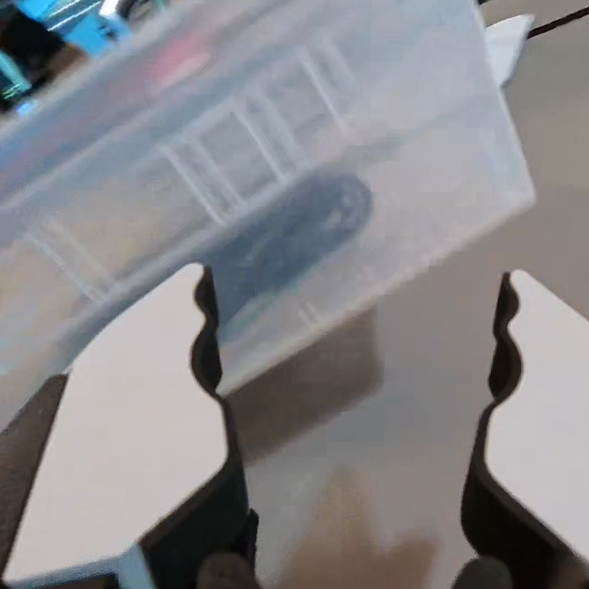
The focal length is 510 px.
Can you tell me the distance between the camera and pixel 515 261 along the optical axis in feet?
0.880

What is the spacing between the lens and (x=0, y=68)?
5.152 metres

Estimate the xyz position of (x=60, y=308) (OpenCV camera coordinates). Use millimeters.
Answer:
(-68, 4, 164)

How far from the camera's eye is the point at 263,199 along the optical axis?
0.512 ft

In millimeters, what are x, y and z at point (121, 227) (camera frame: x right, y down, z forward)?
(-48, -19, 154)

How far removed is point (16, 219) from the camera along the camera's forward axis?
0.150 m

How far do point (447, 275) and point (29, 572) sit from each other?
0.878ft

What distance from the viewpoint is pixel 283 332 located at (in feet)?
0.590

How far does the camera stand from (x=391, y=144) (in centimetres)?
15.2

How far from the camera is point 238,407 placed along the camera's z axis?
0.332 metres

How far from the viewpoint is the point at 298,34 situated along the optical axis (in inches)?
5.31

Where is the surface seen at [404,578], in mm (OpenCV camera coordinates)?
(44, 108, 189)

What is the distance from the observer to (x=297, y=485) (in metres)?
0.256
